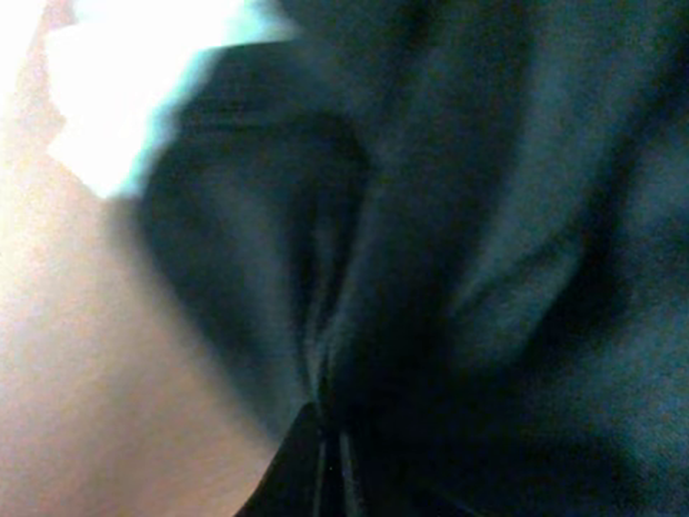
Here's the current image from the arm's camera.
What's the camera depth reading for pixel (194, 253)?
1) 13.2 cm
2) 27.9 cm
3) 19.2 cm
3

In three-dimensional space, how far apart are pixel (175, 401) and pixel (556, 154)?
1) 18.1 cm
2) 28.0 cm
1

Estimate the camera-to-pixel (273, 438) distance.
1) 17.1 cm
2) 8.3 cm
1

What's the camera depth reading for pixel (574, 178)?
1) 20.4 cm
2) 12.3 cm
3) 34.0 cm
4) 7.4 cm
2

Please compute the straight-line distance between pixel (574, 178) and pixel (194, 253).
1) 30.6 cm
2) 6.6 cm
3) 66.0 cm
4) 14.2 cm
4

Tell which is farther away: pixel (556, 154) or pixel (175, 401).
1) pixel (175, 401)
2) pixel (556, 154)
1

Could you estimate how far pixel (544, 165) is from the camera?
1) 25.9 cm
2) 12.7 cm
2

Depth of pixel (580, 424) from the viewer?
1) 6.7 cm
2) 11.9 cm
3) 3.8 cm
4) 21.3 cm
2

